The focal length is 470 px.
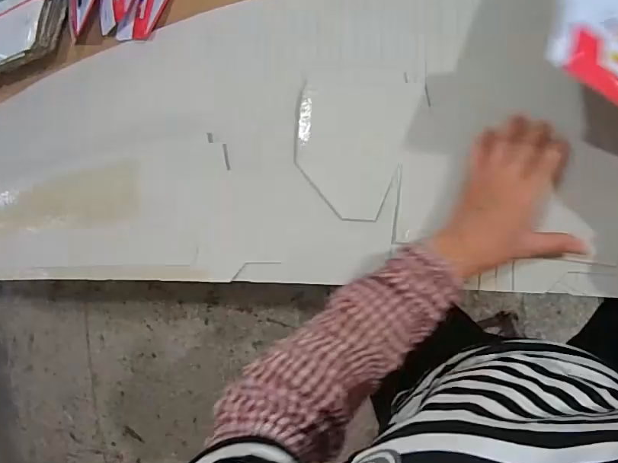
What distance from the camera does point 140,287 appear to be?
1570mm

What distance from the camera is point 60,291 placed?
178.8 centimetres

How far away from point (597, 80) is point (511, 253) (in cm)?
17.0

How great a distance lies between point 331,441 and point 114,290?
1485mm

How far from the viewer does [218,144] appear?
56.7 centimetres

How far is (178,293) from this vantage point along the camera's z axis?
1.48 meters

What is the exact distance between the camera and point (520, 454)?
0.19m

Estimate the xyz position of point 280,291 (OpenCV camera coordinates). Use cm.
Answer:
(-8.1, 16.8, 132.3)

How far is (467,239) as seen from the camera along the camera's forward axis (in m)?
0.39

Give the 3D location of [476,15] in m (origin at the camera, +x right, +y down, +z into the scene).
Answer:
(0.166, -0.241, 0.448)

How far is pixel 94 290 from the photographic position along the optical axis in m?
1.70

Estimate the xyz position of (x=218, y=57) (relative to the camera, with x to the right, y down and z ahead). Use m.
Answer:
(-0.123, -0.230, 0.581)

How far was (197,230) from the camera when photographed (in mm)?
571

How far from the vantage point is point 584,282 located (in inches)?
15.51

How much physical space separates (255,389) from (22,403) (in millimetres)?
2197
